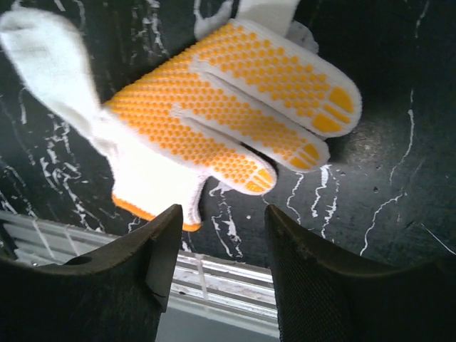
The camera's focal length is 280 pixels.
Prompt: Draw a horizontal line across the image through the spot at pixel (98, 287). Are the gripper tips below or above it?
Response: Above.

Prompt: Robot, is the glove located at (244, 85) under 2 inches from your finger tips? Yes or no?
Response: No.

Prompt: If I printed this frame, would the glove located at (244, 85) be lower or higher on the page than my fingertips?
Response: Higher.

